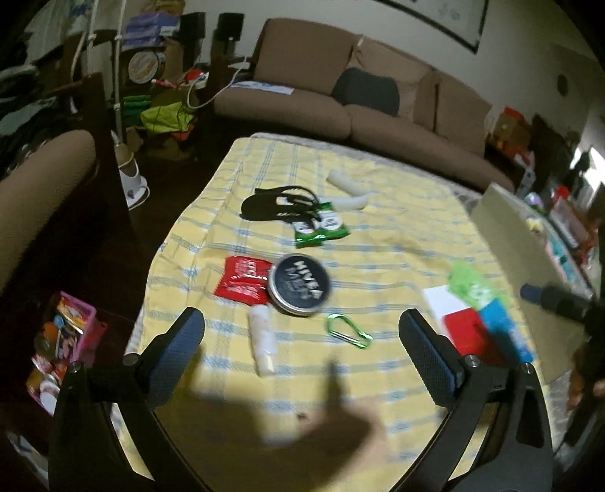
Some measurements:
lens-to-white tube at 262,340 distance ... 0.161m
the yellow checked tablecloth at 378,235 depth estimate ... 0.276m
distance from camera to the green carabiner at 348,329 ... 0.195m
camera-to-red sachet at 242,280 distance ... 0.202m
